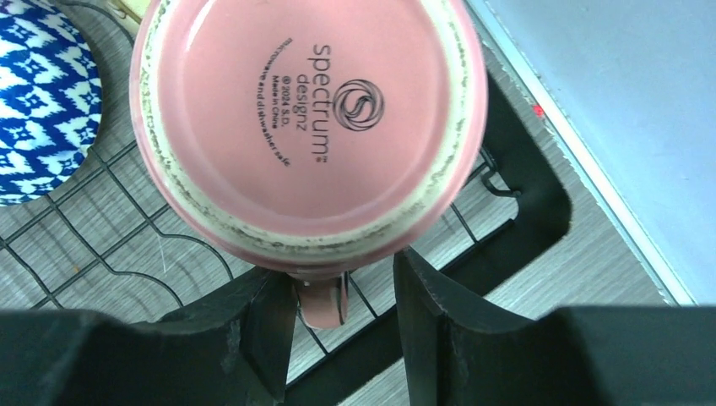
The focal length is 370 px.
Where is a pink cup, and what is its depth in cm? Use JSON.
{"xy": [309, 101], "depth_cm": 7.9}
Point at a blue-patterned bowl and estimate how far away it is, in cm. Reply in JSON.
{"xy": [51, 86], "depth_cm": 16.5}
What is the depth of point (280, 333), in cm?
10.3
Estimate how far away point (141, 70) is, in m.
0.079
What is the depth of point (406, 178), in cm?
7.9
